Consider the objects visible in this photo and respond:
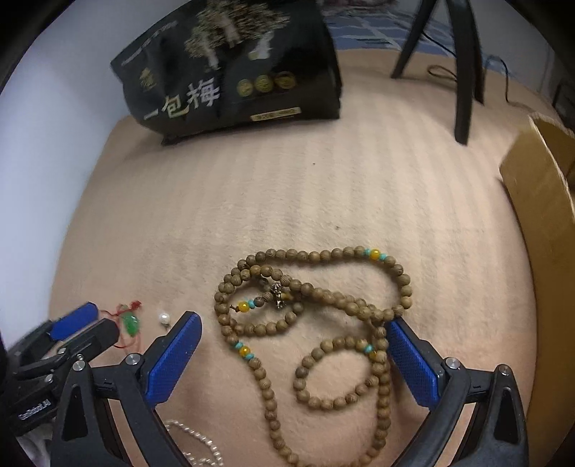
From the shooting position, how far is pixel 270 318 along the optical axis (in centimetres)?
12.0

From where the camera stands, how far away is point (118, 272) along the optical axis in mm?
171

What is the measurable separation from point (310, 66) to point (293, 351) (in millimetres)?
195

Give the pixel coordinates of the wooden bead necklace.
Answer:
(323, 287)

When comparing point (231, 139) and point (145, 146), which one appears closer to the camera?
point (231, 139)

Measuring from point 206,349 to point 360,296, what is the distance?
98mm

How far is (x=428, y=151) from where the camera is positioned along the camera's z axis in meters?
0.134

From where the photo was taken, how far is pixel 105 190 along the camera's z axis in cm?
25.0

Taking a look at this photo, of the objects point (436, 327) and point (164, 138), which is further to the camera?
point (164, 138)

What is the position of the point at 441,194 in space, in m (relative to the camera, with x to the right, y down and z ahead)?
(0.102, -0.037, 0.120)

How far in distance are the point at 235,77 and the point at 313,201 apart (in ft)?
0.440

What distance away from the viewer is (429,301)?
0.100m

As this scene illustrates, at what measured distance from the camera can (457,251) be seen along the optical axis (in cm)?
10.4

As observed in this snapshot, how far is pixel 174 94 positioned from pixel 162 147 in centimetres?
9.0

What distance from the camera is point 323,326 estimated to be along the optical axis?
4.38 inches

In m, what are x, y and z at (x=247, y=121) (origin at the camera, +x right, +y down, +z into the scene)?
(-0.040, -0.123, 0.184)

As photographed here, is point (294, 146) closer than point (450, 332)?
No

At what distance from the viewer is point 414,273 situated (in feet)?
0.353
